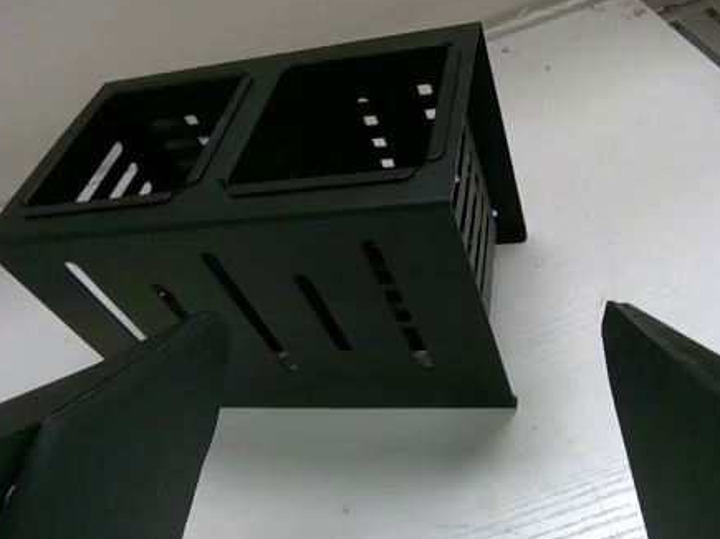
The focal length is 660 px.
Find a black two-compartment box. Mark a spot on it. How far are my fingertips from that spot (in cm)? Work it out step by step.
Where the fingertips would meet: at (415, 320), depth ≈ 14.9 cm
Black two-compartment box: at (320, 197), depth ≈ 22.0 cm
Forward = object depth − fingertip depth = 22.0 − 14.9 = 7.1 cm
Right of the fingertips ≈ -3.4 cm
Down from the fingertips ≈ -3.2 cm
Total distance = √(forward² + right² + down²) = √(7.1² + (-3.4)² + (-3.2)²) = 8.5 cm
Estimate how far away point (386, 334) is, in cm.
26.4
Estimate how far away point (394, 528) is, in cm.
26.7
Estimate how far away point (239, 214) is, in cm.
22.5
